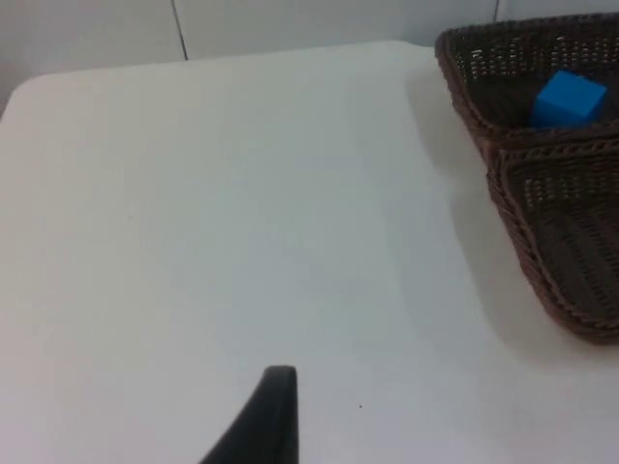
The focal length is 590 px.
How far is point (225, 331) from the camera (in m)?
0.480
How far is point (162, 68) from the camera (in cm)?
74.9
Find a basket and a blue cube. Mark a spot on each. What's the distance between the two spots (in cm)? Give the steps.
Basket: pixel (555, 193), depth ~ 53.1 cm
Blue cube: pixel (571, 101), depth ~ 55.2 cm
Difference across the image ~ 9.0 cm
Depth difference = 55.2 - 53.1 = 2.1 cm
Distance = sqrt(difference across the image**2 + depth difference**2) = sqrt(9.0**2 + 2.1**2) = 9.2 cm
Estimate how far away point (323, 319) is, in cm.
48.3
